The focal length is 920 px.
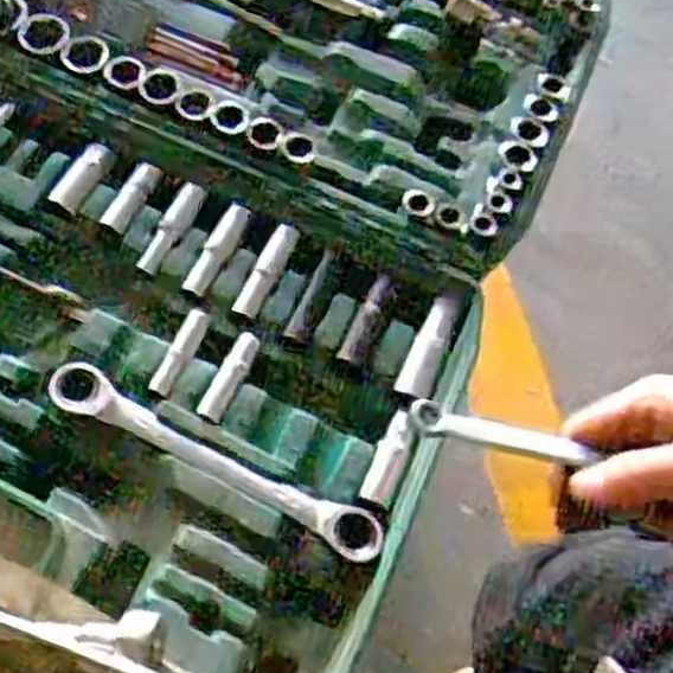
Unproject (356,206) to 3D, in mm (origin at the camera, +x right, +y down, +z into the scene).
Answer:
(12, -87, 613)

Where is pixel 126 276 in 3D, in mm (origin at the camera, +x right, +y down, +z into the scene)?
(-135, -39, 578)

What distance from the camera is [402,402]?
576 mm

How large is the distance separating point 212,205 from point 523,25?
0.278 metres

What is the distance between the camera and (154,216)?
596 millimetres

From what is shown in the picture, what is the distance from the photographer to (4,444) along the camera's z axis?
0.514 metres

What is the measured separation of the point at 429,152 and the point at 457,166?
2.2 cm

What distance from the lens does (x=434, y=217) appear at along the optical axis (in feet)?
2.016

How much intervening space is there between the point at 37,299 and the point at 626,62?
5.097ft

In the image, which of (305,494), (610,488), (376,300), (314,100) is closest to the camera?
(610,488)

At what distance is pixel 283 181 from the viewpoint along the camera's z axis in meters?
0.612

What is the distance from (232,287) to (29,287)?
0.131 m

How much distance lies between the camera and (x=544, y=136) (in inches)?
25.52

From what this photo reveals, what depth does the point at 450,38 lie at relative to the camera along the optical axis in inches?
27.09

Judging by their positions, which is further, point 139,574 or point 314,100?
point 314,100

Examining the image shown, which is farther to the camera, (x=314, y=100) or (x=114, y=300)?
(x=314, y=100)

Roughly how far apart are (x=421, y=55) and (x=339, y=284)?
205 millimetres

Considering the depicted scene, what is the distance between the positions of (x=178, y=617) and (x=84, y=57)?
0.382m

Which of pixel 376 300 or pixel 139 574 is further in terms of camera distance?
pixel 376 300

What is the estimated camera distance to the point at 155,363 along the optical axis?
55.5 centimetres

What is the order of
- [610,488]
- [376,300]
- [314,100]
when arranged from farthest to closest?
1. [314,100]
2. [376,300]
3. [610,488]

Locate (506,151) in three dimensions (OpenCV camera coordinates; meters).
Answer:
(0.113, -0.127, 0.644)

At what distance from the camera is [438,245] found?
0.610m
